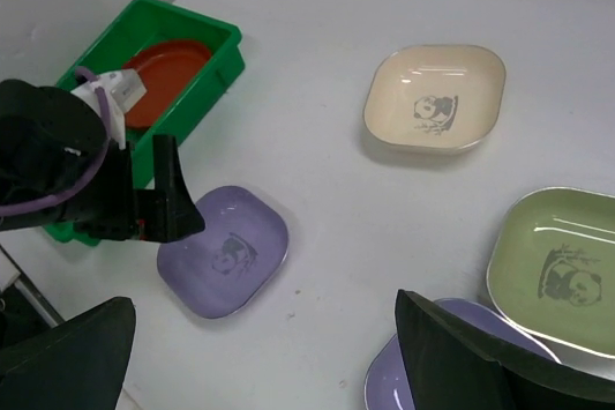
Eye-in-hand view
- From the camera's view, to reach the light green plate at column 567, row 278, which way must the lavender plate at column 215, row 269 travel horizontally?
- right
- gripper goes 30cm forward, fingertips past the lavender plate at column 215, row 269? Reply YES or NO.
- YES
